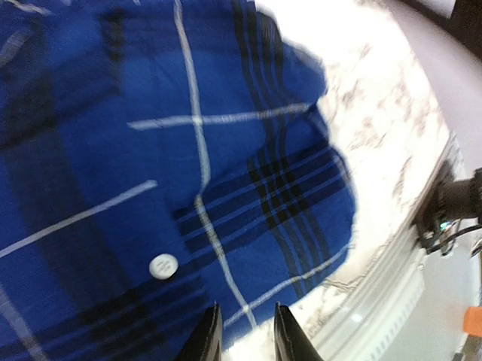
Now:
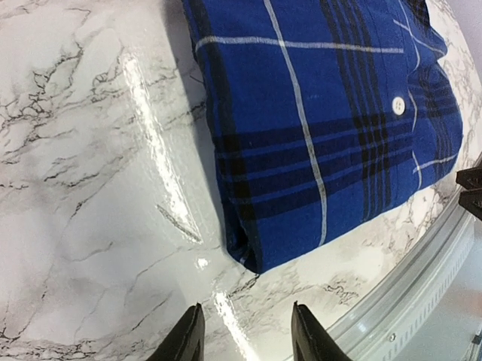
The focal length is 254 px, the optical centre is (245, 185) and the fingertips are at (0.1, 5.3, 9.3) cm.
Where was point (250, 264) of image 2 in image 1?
out of view
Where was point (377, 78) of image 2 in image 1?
[111, 249]
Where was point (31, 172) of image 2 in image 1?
out of view
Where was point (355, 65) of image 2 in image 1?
[68, 247]
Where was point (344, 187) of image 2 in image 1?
out of view
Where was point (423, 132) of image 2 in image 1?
[251, 262]
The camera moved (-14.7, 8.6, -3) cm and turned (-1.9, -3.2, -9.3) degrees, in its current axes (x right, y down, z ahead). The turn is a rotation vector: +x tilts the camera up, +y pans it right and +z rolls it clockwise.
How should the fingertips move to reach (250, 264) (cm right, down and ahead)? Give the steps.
In image 1: out of view, so can't triangulate
Depth by eye: about 12.4 cm
Right of the camera: about 0.3 cm
Down from the camera: about 4.0 cm
Offset = (right, down, depth) - fingertips = (0.3, 4.0, 12.4) - (0.1, 5.3, 9.3) = (0.2, -1.3, 3.1) cm
Between the fingers? no
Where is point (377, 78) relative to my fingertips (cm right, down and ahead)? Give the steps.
In image 1: (111, 249)
Lens distortion: too large to triangulate
Depth by eye: about 14.0 cm
Right of the camera: about 8.6 cm
Down from the camera: about -7.0 cm
Offset = (right, down, depth) - fingertips = (8.6, -7.0, 14.0) - (0.1, 5.3, 9.3) = (8.5, -12.3, 4.7) cm
Between the fingers? no
